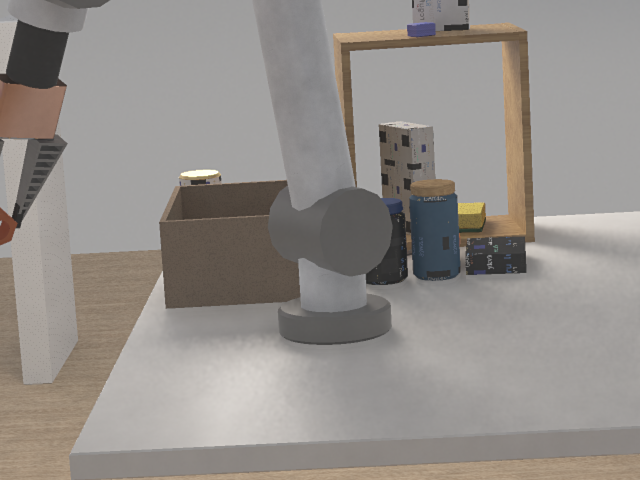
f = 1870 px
* **the jar at (434, 230) z-depth:** 2.6 m
* **camera depth of the box at (495, 255):** 2.6 m
* **the spot at (54, 66) depth:** 2.0 m
